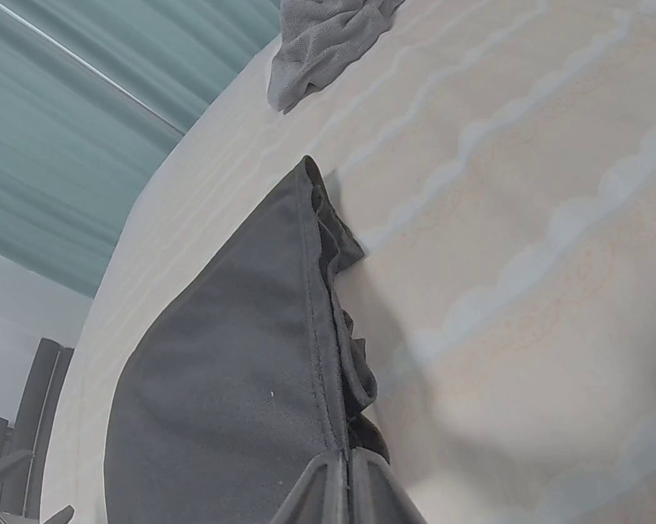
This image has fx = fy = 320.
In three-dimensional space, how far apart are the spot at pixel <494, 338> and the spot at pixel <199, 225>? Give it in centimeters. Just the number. 39.9
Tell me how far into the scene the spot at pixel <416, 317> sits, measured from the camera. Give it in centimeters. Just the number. 13.6
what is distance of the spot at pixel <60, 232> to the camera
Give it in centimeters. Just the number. 182.4
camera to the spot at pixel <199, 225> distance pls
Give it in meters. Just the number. 0.422
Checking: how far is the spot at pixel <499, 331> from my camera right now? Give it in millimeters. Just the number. 108
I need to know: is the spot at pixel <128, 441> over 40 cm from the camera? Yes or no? No.
